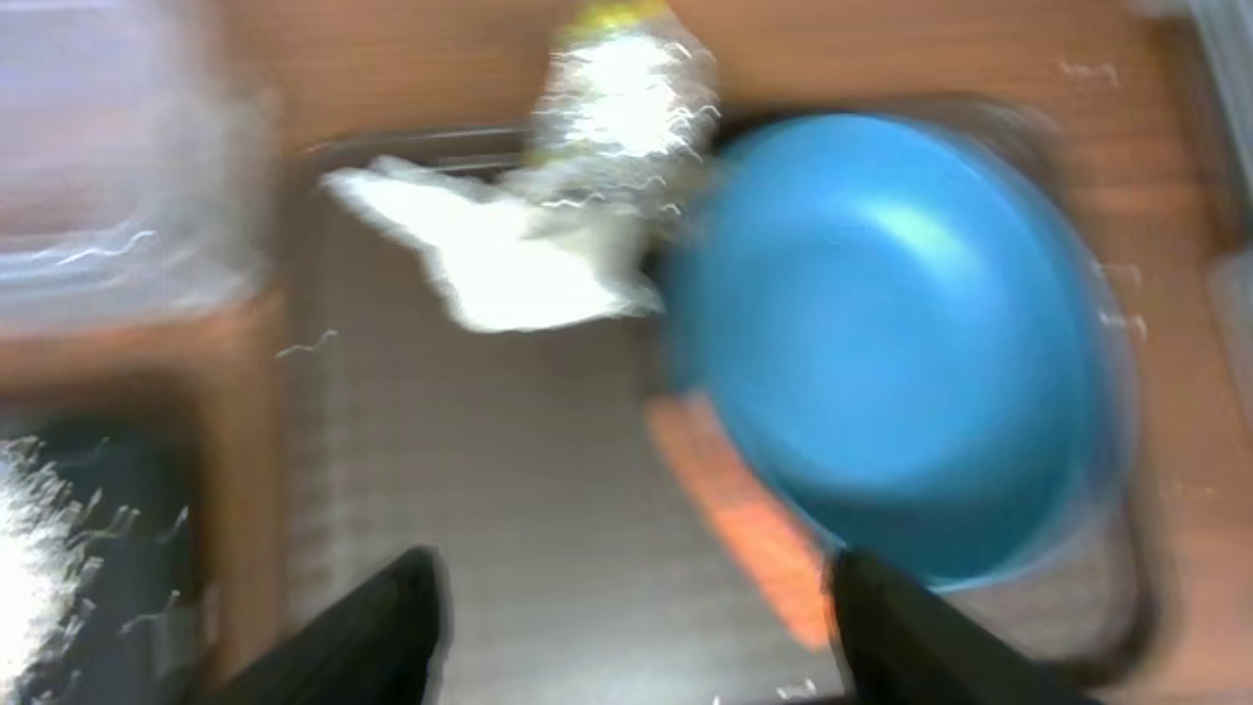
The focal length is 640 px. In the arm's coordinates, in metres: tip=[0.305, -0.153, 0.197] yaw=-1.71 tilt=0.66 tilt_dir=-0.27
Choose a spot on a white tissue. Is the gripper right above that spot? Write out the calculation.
White tissue: pixel (533, 263)
Spot straight below the gripper: (583, 512)
Gap right in the image ≈ -0.027 m
Gap up in the image ≈ 0.115 m
Image right, in the arm's axes = (cos(yaw), sin(yaw)) = (cos(-1.71), sin(-1.71)) = (-0.139, -0.990)
Image up, in the arm's axes = (-sin(yaw), cos(yaw)) = (0.990, -0.139)
Move = gap right × image right + gap up × image up = -0.027 × (-0.139, -0.990) + 0.115 × (0.990, -0.139) = (0.118, 0.011) m
New position = tip + move = (0.305, -0.153) + (0.118, 0.011) = (0.423, -0.142) m
Length of the move = √(0.118² + 0.011²) = 0.119 m
Lined up (within 0.02 m)? 0.119 ≥ 0.02, so no
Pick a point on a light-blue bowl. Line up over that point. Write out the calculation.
Light-blue bowl: pixel (907, 359)
Spot straight below the gripper: (583, 512)
Gap right in the image ≈ 0.163 m
Gap up in the image ≈ 0.076 m
Image right, in the arm's axes = (cos(yaw), sin(yaw)) = (cos(-1.71), sin(-1.71)) = (-0.139, -0.990)
Image up, in the arm's axes = (-sin(yaw), cos(yaw)) = (0.990, -0.139)
Move = gap right × image right + gap up × image up = 0.163 × (-0.139, -0.990) + 0.076 × (0.990, -0.139) = (0.053, -0.172) m
New position = tip + move = (0.305, -0.153) + (0.053, -0.172) = (0.358, -0.325) m
Length of the move = √(0.053² + (-0.172)²) = 0.180 m
Lined up to begin with (within 0.02 m)? 0.180 ≥ 0.02, so no
